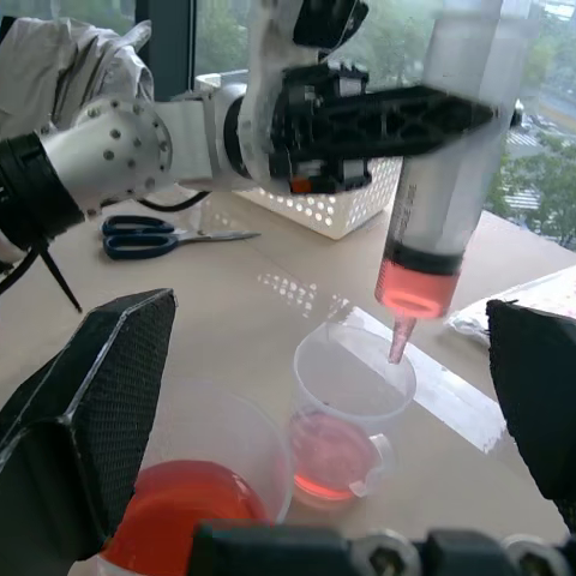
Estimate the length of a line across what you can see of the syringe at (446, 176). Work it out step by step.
Physical span ≈ 3.8 cm
Endpoints: (404, 164), (488, 188)
Span in the image = sqrt((488 - 404)^2 + (188 - 164)^2) = 87 px
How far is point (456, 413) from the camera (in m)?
0.36
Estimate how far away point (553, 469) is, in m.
0.08
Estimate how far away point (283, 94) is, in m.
0.23
